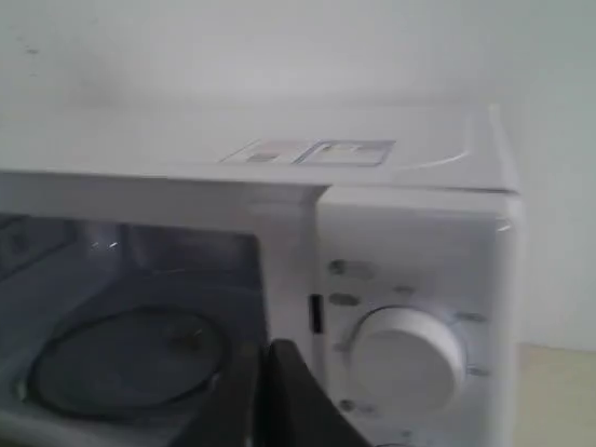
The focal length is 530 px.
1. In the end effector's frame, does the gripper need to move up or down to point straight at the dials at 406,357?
down
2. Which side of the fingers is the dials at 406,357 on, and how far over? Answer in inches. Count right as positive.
+2.3
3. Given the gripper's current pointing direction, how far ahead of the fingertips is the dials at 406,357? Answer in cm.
8.8
